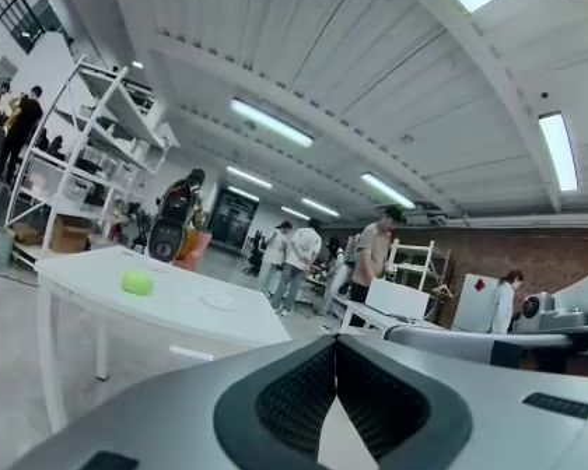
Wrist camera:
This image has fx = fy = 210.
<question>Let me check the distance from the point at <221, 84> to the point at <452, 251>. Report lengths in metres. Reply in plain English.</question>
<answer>I get 4.94 m.</answer>
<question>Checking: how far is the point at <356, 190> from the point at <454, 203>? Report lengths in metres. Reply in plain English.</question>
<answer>Approximately 2.26 m.</answer>
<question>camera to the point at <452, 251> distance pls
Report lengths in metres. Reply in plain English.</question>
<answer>It's roughly 3.37 m from the lens.</answer>
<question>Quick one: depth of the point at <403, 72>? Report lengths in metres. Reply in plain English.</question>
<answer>Roughly 1.51 m.</answer>
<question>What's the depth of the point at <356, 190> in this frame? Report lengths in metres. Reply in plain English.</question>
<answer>Somewhere near 4.87 m.</answer>
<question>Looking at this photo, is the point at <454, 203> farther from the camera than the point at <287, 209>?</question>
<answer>No</answer>
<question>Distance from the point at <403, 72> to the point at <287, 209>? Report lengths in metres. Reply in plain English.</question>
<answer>They're about 4.64 m apart.</answer>
